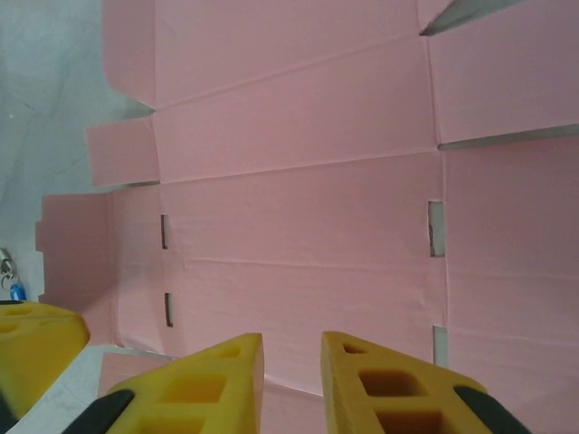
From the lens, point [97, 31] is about 23.3 cm away.
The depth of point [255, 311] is 17.2 cm.
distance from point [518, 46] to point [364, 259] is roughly 8.8 cm
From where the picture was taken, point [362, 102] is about 13.9 cm away.
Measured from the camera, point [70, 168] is 26.0 cm away.
